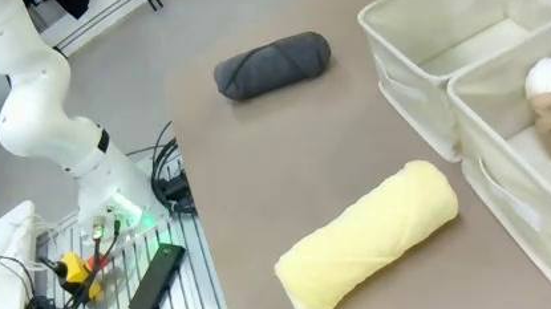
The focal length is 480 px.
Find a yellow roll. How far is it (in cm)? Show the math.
Location: (414, 202)
Opposite edges: (288, 296), (445, 177)
Size in the image = sqrt((445 - 288)**2 + (296 - 177)**2) = 197 px
Physical size ~ 21.8 cm
Depth = focal length * physical size / size in the image = 480 * 21.8 / 197 = 53.1 cm
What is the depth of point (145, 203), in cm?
101.6
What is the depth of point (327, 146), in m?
0.717
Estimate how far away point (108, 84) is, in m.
3.309
